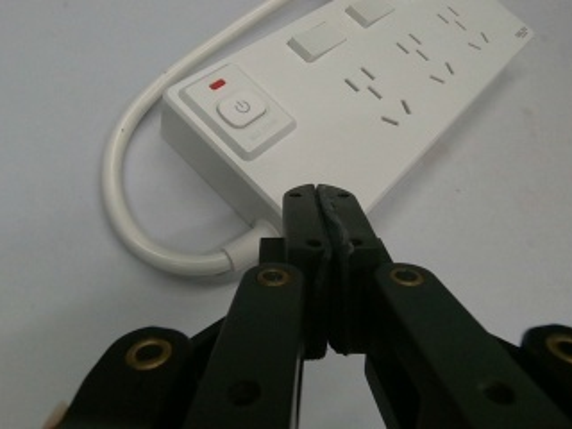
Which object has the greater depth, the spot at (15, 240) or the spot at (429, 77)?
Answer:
The spot at (429, 77), it's more distant.
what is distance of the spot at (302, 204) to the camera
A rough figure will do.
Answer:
The spot at (302, 204) sits about 101 millimetres away.
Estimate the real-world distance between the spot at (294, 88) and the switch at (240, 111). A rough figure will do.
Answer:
Approximately 29 millimetres.
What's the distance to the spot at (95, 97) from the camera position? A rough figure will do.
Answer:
The depth is 163 millimetres.
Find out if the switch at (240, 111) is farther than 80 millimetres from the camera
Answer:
yes
